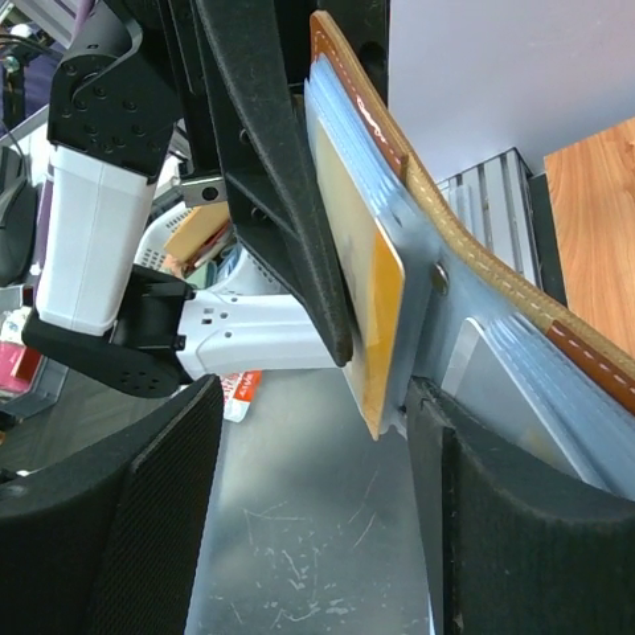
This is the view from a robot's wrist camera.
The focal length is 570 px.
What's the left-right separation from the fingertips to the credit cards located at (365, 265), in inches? right 0.5 inches
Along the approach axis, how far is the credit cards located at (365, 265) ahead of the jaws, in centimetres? 1.3 centimetres
